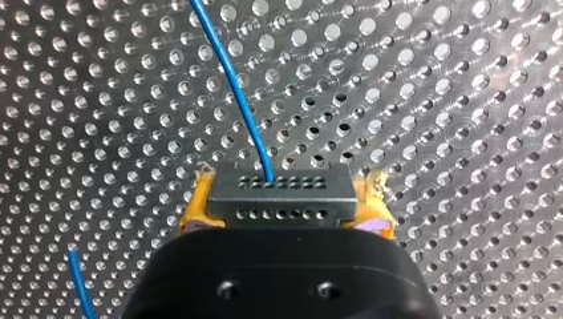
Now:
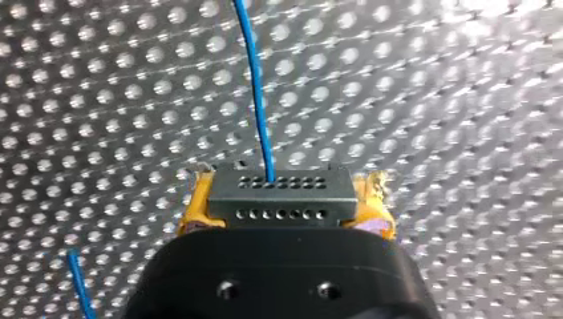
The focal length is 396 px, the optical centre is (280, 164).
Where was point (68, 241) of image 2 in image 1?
hidden
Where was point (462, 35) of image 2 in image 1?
out of view
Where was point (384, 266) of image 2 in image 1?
on the gripper
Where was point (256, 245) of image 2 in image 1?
on the gripper
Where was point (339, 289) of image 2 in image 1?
on the gripper
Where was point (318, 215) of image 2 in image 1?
moved
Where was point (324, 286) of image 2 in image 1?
on the gripper
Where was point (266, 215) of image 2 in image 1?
moved
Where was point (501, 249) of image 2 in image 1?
out of view
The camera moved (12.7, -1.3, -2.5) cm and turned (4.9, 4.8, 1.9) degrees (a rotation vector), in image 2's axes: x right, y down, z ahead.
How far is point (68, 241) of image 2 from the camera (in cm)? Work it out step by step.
Match in image 1: hidden, so can't triangulate
Depth by eye ≈ 30.8 cm
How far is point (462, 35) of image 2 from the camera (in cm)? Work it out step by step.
Match in image 1: out of view, so can't triangulate
Depth by eye ≈ 23.3 cm
